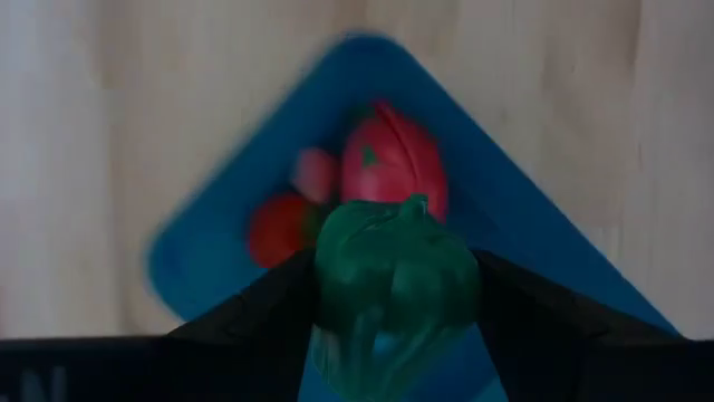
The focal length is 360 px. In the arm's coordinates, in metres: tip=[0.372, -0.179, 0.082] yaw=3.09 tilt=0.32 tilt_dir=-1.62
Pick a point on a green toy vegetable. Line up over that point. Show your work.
Green toy vegetable: pixel (393, 274)
Spot straight below the gripper: (392, 267)
Gap right in the picture ≈ -0.002 m
Gap up in the picture ≈ 0.003 m
Picture right, in the arm's axes = (cos(yaw), sin(yaw)) = (cos(3.09), sin(3.09)) = (-0.999, 0.052)
Picture up, in the arm's axes = (-sin(yaw), cos(yaw)) = (-0.052, -0.999)
Move = gap right · picture right + gap up · picture up = -0.002 · (-0.999, 0.052) + 0.003 · (-0.052, -0.999) = (0.002, -0.003) m
Goal = tip + move = (0.372, -0.179) + (0.002, -0.003) = (0.374, -0.182) m
Distance to move = √(0.002² + (-0.003)²) = 0.004 m
Lined up before moving (within 0.02 m)? 0.004 < 0.02, so yes
